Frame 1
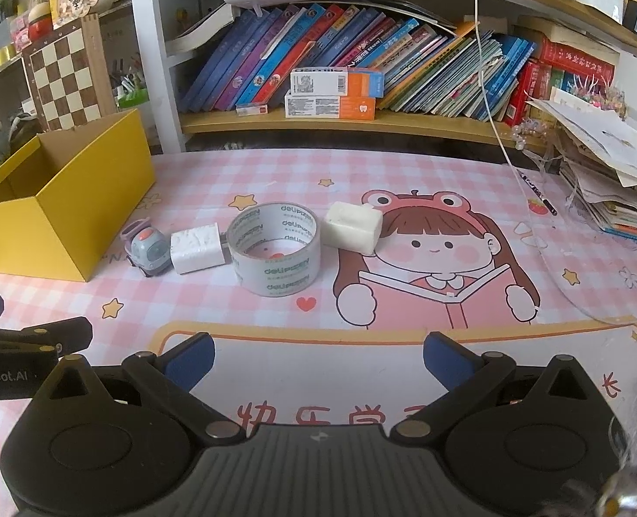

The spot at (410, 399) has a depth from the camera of 21.0 cm.
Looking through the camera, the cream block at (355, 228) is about 30.5 cm away.
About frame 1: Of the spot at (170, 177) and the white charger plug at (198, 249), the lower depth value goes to the white charger plug at (198, 249).
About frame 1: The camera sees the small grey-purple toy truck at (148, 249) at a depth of 28.1 cm.
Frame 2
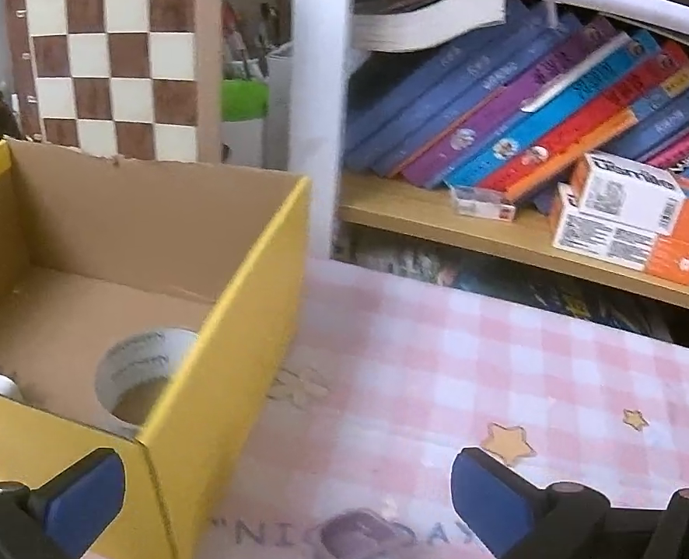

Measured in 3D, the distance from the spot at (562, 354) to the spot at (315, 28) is 30.6 cm.
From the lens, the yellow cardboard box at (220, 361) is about 24.7 cm away.
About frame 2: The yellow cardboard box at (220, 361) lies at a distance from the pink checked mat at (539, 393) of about 24.4 cm.
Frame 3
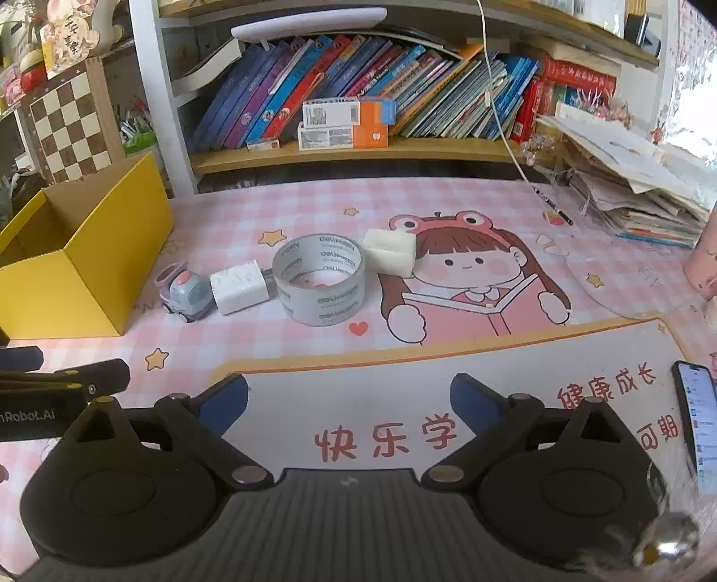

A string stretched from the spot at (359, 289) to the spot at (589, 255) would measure 32.7 cm.
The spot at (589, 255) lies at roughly 36.3 cm from the camera.
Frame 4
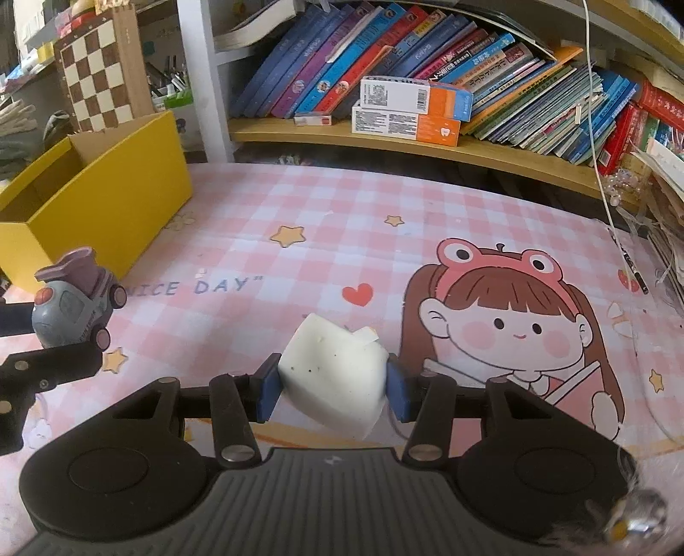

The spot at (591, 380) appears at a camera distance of 18.6 cm.
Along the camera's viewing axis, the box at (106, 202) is 24.0 cm out.
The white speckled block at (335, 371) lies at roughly 13.0 cm from the camera.
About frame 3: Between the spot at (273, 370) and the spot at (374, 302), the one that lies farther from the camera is the spot at (374, 302).
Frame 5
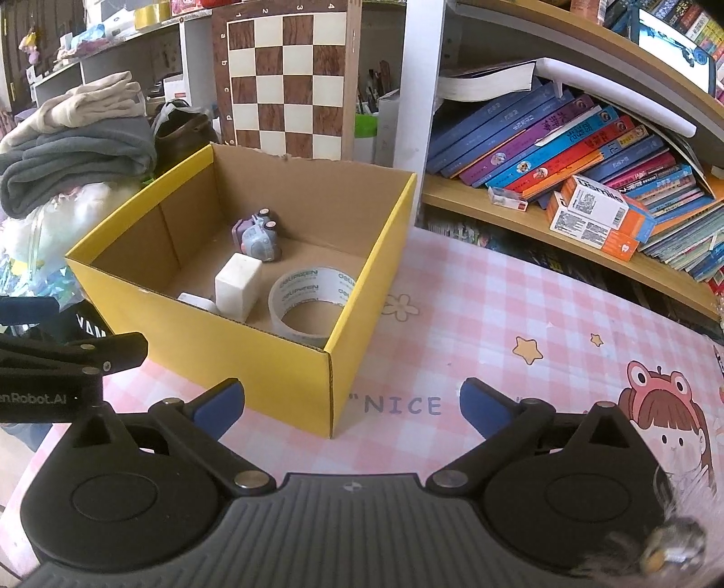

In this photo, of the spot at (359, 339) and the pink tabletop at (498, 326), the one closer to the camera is the spot at (359, 339).
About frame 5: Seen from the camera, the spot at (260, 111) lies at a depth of 30.1 cm.
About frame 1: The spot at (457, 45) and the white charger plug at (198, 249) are 51.7 cm apart.
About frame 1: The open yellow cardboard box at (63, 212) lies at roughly 25.1 cm from the camera.
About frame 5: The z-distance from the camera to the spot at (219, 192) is 38.3 cm.
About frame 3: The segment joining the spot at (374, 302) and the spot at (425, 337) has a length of 6.1 cm.
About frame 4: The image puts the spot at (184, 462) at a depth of 4.8 cm.
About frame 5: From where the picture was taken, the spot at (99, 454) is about 5.2 cm away.
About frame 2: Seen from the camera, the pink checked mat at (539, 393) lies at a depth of 39.0 cm.
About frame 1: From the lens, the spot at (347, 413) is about 20.6 cm away.
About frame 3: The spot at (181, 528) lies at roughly 3.8 cm from the camera.
